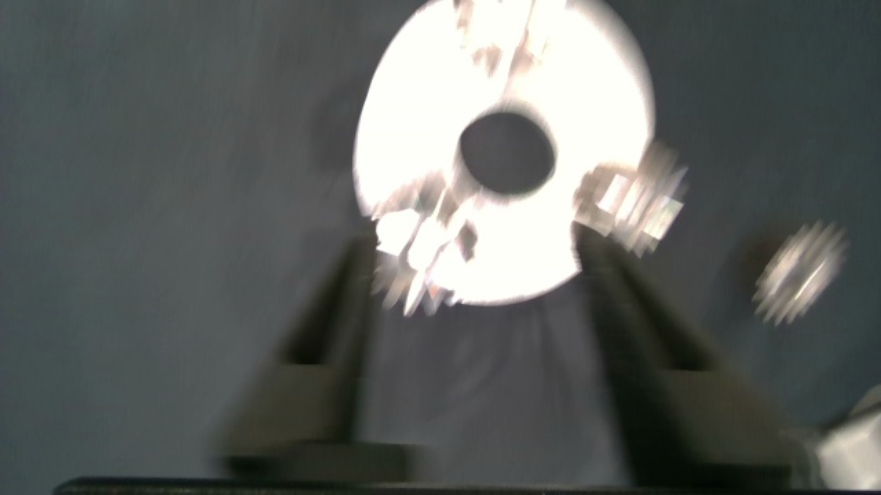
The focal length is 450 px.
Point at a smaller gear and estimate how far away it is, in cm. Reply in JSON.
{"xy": [815, 267], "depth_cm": 26.2}
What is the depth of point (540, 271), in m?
0.23
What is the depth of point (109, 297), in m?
0.21
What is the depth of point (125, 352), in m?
0.22
